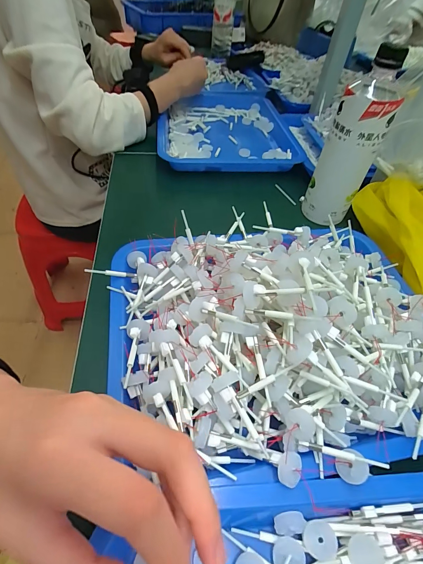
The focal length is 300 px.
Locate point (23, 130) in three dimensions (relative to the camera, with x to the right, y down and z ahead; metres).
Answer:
(-0.382, -0.308, 0.605)

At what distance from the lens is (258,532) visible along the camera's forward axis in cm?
21.0

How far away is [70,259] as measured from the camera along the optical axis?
133.8cm

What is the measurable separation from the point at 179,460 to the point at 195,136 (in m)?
0.601

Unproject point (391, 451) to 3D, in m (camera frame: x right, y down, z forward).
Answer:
(0.139, 0.131, 0.230)

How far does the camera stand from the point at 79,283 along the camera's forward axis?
4.343ft

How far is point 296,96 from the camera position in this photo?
758 mm

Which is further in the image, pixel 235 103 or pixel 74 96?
pixel 235 103

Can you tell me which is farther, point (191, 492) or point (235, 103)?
point (235, 103)

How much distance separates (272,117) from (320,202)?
0.364 meters

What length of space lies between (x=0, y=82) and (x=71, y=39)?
207mm

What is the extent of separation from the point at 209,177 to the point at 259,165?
0.090 m

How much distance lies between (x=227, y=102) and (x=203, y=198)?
1.170 feet

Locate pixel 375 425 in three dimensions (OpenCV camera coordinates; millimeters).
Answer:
(129, 114, 236)

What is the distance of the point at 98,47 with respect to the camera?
747 millimetres

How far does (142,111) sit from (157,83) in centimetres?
7.5

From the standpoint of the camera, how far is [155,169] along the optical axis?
1.793 feet

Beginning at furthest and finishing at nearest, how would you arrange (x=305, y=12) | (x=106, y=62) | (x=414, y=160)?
(x=305, y=12) → (x=106, y=62) → (x=414, y=160)

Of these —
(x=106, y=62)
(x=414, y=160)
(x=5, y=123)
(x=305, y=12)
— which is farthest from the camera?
(x=305, y=12)

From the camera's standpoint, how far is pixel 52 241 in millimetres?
869

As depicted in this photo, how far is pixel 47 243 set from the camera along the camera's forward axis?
2.891 feet

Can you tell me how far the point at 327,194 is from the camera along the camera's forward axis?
431mm

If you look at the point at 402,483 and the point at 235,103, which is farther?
the point at 235,103
